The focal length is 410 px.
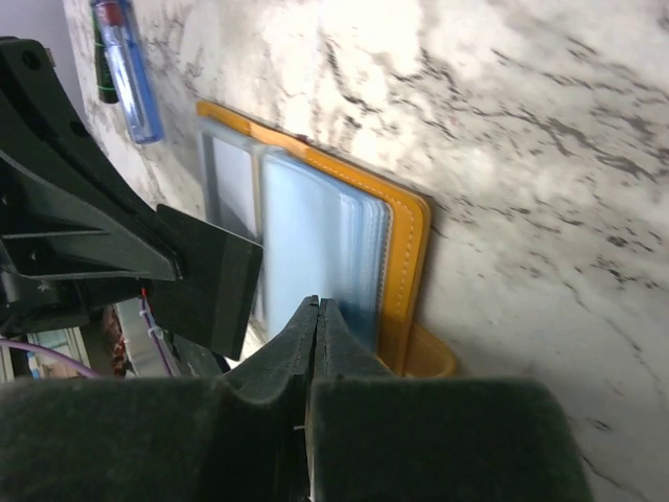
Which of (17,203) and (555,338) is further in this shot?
(17,203)

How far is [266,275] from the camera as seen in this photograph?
18.6 centimetres

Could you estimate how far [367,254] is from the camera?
125mm

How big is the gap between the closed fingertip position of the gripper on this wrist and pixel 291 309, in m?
0.031

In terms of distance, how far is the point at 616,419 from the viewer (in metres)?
0.087

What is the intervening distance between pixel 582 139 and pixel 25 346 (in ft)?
1.629

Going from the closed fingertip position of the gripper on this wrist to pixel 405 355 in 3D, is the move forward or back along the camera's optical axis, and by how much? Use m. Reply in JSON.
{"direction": "back", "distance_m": 0.018}

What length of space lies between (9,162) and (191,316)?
4.04 inches

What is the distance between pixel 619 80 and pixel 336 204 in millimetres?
80

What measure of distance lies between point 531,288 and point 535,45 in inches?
2.05

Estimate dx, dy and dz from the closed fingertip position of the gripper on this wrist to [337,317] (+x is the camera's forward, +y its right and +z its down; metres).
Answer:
(-0.028, 0.006, -0.001)

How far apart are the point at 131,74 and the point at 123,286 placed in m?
0.258

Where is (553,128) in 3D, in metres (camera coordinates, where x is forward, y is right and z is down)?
(0.082, 0.044, -0.025)

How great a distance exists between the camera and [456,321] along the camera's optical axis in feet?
0.383

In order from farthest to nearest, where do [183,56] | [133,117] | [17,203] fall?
[133,117], [183,56], [17,203]

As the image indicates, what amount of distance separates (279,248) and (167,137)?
0.175m

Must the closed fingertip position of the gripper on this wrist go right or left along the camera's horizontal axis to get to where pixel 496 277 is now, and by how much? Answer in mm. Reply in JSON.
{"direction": "right", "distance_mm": 46}

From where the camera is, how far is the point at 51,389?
0.033m

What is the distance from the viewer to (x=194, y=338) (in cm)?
22.0

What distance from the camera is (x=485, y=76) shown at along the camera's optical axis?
0.091 m

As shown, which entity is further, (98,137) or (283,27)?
(98,137)

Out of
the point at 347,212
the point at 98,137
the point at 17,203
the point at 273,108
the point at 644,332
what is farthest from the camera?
the point at 98,137

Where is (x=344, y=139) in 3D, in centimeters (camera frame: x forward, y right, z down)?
(13.5, 0.2, -3.8)

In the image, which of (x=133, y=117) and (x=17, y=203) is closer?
(x=17, y=203)

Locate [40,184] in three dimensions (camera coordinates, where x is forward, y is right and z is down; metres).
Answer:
(0.182, -0.134, -0.031)

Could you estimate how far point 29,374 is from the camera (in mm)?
2262

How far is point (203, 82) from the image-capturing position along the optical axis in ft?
0.702
